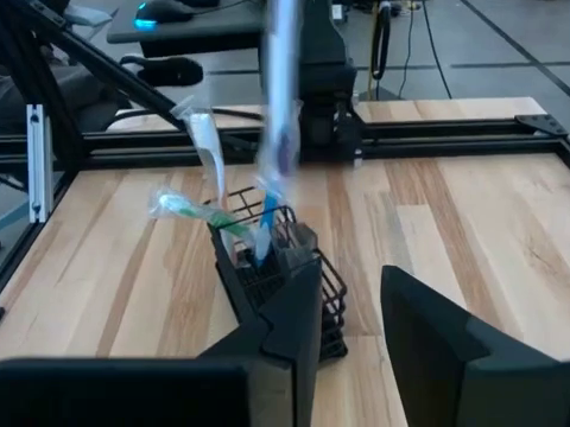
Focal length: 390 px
Of the surface at (519,222) and the surface at (341,139), the camera is closer to the surface at (519,222).
The range from the camera to the surface at (569,75) is 266.8 centimeters.
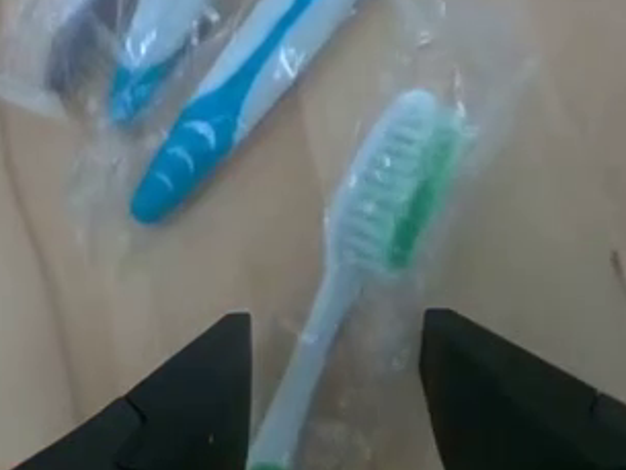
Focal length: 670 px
The range from the camera to the surface at (432,81) is 11.7 centimeters.
